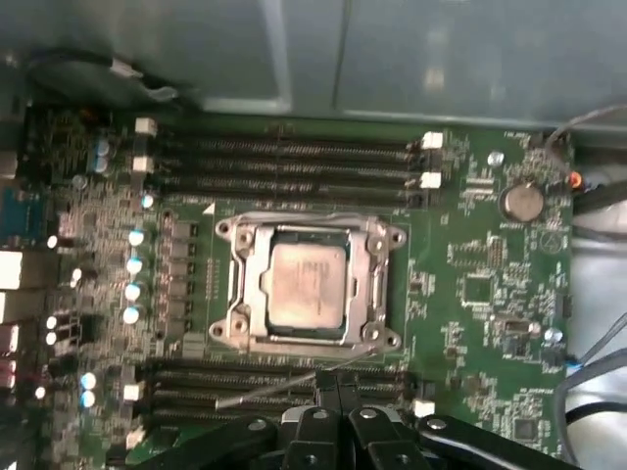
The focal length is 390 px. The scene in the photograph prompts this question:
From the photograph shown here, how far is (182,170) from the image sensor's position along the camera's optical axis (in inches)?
8.32

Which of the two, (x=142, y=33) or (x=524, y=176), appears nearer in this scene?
(x=142, y=33)

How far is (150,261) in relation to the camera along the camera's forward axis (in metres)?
0.211

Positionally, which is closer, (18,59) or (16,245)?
(18,59)

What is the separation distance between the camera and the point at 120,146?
0.214 metres

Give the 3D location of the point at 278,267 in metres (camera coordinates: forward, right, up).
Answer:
(0.203, -0.017, -0.015)

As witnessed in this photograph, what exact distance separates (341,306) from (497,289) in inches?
3.39

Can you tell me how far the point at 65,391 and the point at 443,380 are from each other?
205 mm

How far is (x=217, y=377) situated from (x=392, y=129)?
164mm

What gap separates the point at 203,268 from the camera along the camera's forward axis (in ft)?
0.692

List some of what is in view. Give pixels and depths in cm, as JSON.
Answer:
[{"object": "cpu cover", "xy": [312, 233], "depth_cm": 20.9}]

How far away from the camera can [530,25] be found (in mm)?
124

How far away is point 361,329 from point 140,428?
12.4cm

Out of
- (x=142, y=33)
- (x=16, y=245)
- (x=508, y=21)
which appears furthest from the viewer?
(x=16, y=245)

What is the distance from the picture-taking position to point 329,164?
0.692ft

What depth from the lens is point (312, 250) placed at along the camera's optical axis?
20.3cm

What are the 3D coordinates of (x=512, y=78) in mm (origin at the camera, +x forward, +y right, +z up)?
(160, 84, 67)

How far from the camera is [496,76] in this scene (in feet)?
0.521
